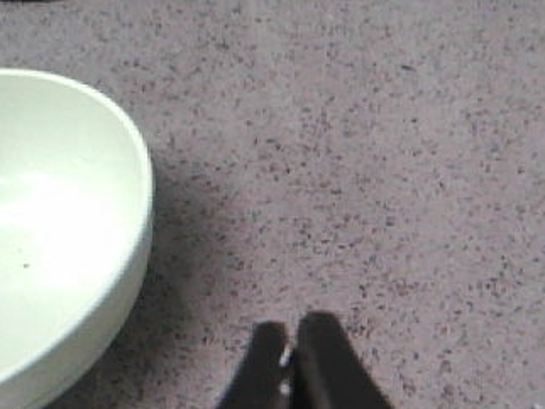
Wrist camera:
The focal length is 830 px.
Input: how far is it the spot at (544, 315) to the spot at (66, 289)
A) 16.3 cm
B) 30.1 cm
C) 102.1 cm
D) 55.4 cm
Output: A
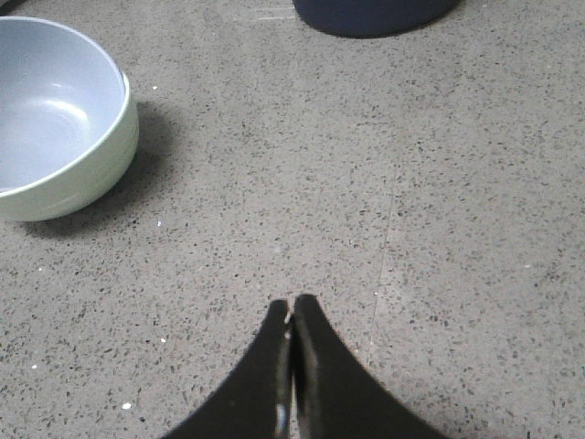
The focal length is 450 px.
Input: how far is it the spot at (165, 385) to the spot at (243, 359)
A) 16.7 cm
B) 2.3 cm
C) 4.5 cm
D) 8.7 cm
Output: A
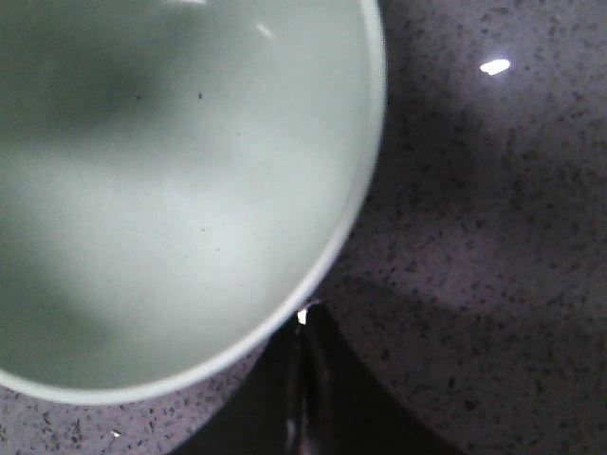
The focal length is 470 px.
Input: how far is it the spot at (373, 150) to the spot at (117, 51)
A) 10.4 cm
B) 16.5 cm
C) 6.5 cm
D) 4.1 cm
Output: A
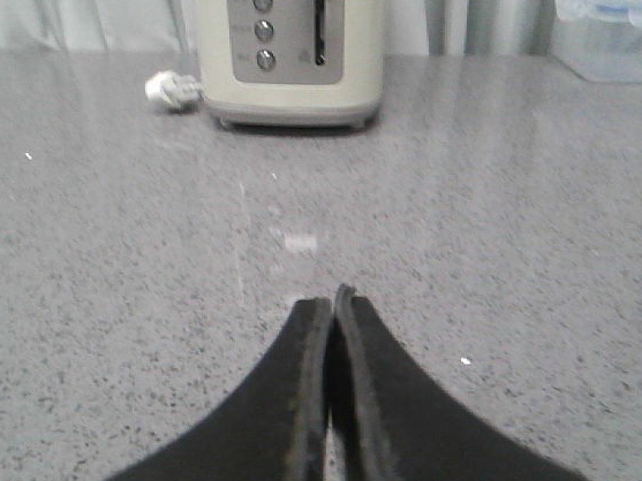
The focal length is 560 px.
Input: how far is it the spot at (339, 93) to the spot at (156, 415)
A) 41.1 cm
B) 13.0 cm
C) 28.0 cm
D) 19.1 cm
Output: C
